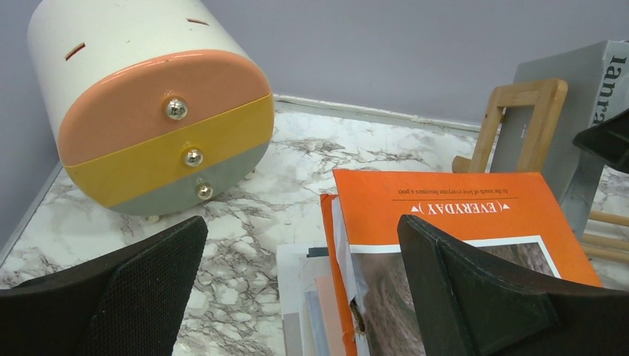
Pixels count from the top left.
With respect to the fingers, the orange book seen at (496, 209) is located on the right.
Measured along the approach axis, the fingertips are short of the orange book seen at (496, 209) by 1.8 inches.
